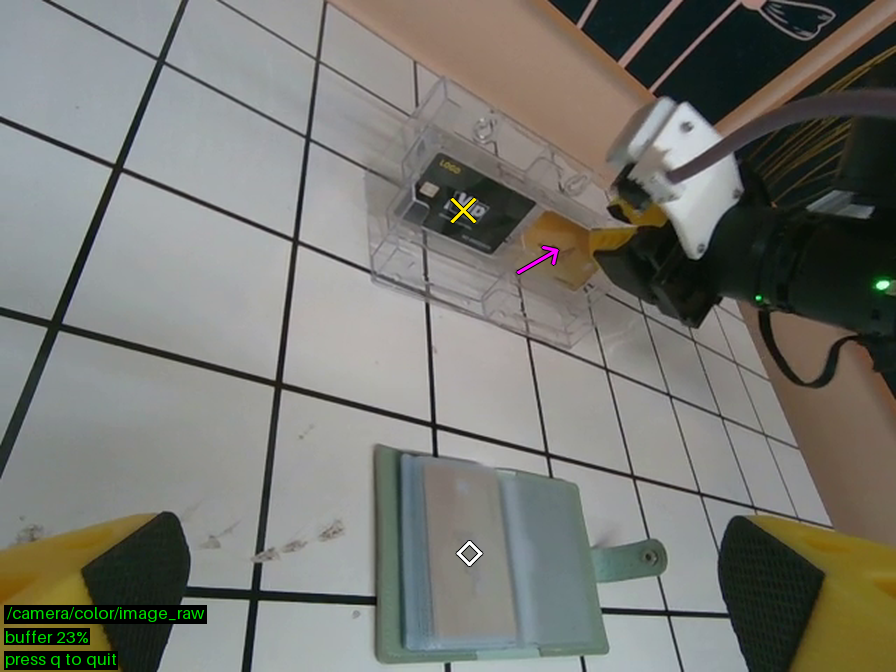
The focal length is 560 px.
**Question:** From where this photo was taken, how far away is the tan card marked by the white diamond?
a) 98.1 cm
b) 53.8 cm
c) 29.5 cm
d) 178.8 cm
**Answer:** c)

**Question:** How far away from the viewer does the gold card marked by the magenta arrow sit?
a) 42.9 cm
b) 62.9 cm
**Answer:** a)

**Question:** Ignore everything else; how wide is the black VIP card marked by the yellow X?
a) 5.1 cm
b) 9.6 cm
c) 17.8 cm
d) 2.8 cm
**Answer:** a)

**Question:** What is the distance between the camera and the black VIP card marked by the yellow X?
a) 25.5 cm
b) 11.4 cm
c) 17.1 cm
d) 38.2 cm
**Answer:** d)

